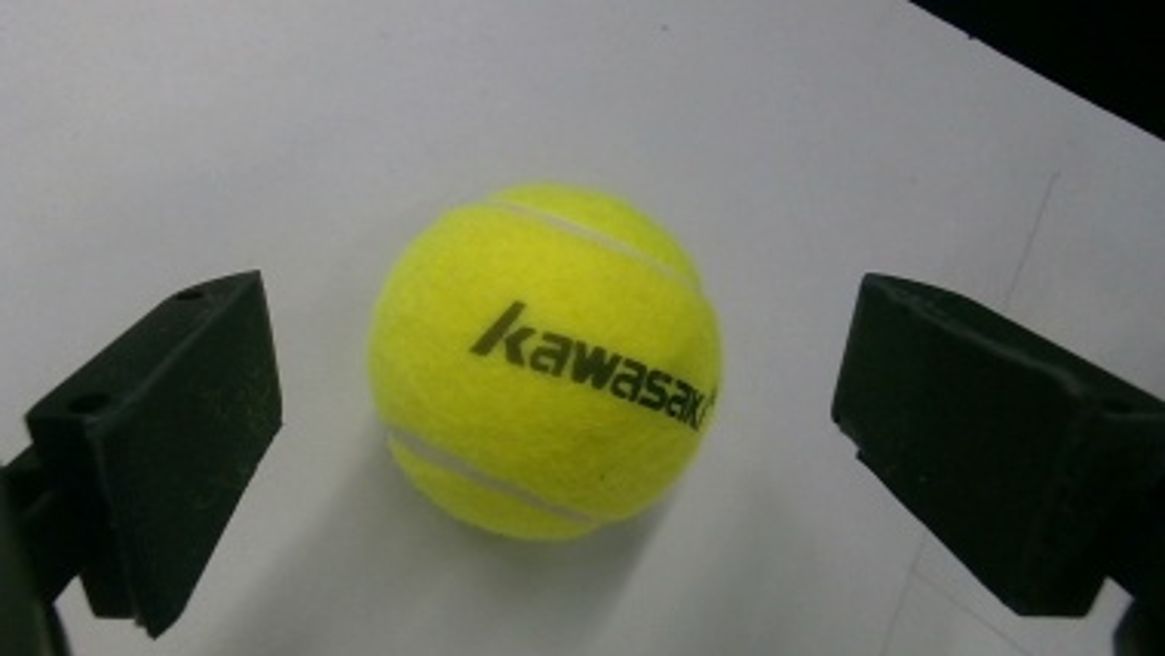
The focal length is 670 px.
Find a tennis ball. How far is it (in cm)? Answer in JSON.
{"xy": [544, 326], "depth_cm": 9.9}
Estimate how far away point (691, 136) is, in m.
0.223
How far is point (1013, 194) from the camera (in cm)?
24.1
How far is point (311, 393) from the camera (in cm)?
15.3
